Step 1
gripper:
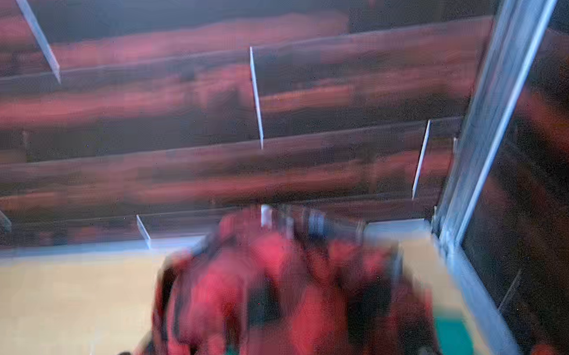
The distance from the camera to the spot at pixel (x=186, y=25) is 32.2 cm.
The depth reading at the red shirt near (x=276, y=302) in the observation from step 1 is 23.7 cm.
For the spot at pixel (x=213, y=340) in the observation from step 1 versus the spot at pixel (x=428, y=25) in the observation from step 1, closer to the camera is the spot at pixel (x=213, y=340) in the observation from step 1.
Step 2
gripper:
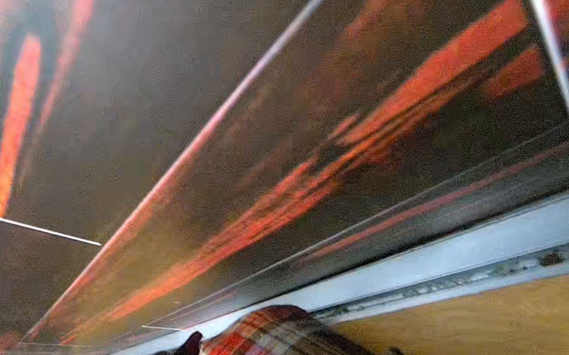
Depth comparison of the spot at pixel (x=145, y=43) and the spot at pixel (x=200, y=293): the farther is the spot at pixel (x=200, y=293).
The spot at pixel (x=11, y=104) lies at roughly 9.9 cm from the camera.
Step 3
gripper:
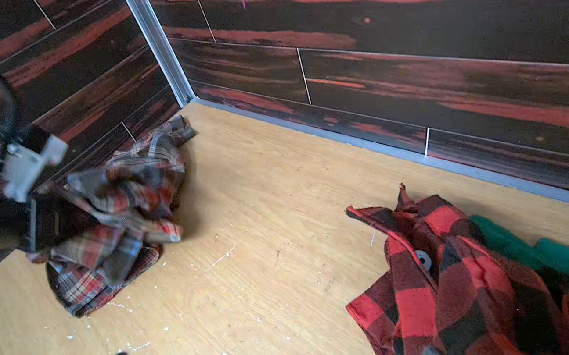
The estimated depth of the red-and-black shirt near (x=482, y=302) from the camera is 20.2 cm.
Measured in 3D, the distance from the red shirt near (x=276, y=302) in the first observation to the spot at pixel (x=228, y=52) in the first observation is 25.7 cm.
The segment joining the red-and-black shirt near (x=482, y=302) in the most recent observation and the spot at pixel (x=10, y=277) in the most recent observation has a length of 76.2 cm.
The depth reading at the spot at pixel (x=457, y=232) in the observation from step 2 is 19.5 cm.
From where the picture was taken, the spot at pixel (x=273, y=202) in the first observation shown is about 46.9 cm away.
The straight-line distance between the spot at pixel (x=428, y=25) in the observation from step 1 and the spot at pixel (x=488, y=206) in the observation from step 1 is 23.5 cm.
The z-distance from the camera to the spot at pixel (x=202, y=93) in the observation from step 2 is 10.3 cm.
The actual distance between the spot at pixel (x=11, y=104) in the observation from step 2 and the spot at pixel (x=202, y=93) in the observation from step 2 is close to 6.7 cm.
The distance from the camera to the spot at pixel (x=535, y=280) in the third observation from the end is 33.9 cm.
